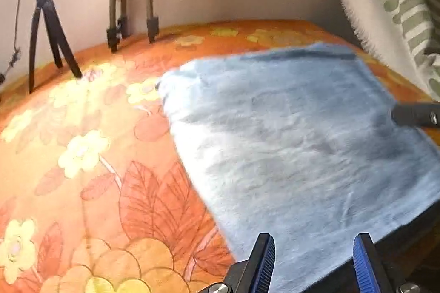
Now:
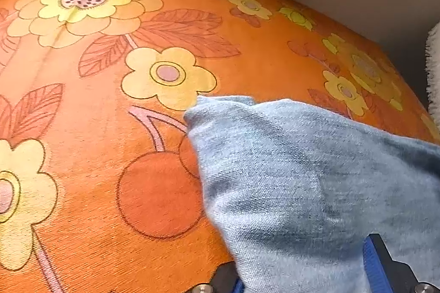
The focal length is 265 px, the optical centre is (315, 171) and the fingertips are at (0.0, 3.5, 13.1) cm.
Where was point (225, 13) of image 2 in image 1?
[172, 51]
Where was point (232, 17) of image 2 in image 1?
[177, 51]
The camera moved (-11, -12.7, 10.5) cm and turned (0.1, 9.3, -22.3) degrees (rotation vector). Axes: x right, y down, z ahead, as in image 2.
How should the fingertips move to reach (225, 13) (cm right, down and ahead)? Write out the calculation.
In image 1: (172, 51)
Lens distortion: too large to triangulate
Depth by eye ≈ 23.1 cm
Right of the camera ≈ -9.5 cm
Down from the camera ≈ -16.6 cm
From the fingertips = (right, down, depth) − fingertips = (-9.5, -16.6, 23.1) − (0.0, 3.5, 13.1) = (-9.5, -20.1, 10.0) cm
Would closing now pinch that exact spot? no
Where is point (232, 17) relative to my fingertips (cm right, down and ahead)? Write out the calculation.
In image 1: (177, 51)
Lens distortion: too large to triangulate
Depth by eye ≈ 23.4 cm
Right of the camera ≈ -8.8 cm
Down from the camera ≈ -16.2 cm
From the fingertips = (right, down, depth) − fingertips = (-8.8, -16.2, 23.4) − (0.0, 3.5, 13.1) = (-8.8, -19.7, 10.3) cm
Would closing now pinch that exact spot? no
